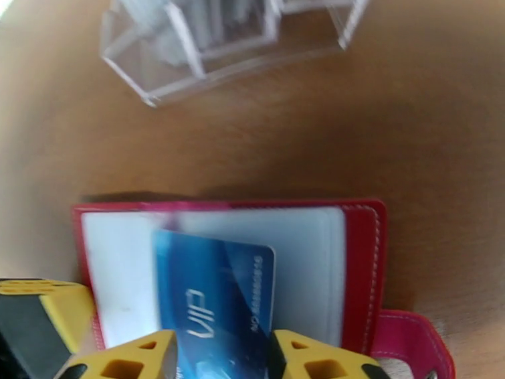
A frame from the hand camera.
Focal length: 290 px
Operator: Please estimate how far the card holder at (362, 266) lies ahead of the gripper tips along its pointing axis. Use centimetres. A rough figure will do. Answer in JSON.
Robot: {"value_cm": 1}
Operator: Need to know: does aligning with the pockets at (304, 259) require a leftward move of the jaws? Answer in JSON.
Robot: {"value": false}
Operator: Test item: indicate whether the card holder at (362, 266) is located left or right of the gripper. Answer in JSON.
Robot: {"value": "right"}
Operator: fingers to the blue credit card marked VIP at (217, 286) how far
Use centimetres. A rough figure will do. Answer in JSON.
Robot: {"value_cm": 2}
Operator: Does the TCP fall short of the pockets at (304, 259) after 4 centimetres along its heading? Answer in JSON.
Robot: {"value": false}
